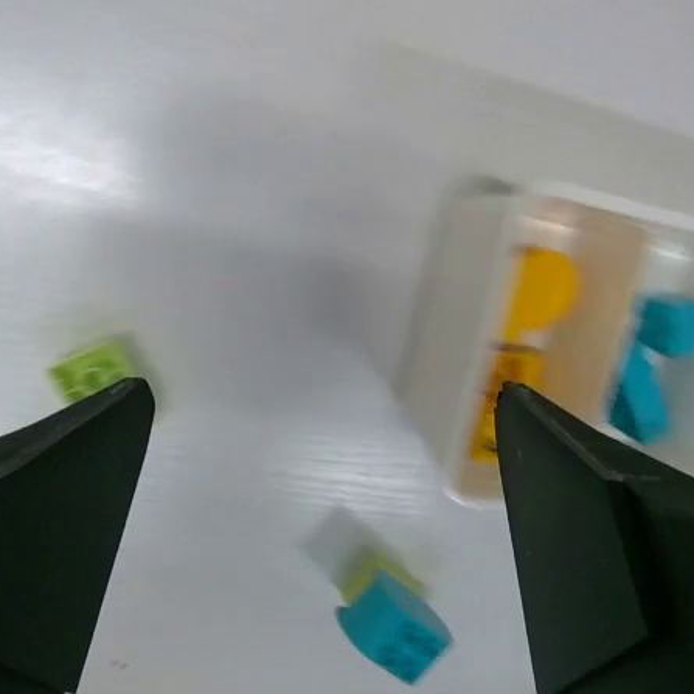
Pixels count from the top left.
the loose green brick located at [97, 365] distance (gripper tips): 6.5in
